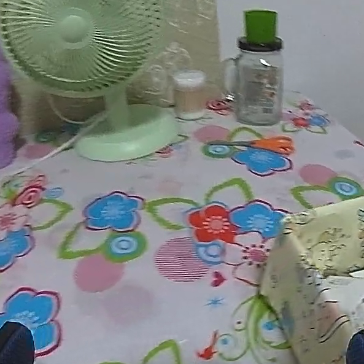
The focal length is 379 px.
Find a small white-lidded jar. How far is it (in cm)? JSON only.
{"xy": [187, 94], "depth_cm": 62.2}
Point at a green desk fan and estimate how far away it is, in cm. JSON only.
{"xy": [85, 35], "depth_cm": 39.4}
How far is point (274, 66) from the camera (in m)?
0.553
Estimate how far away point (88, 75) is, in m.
0.439
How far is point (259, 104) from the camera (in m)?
0.587
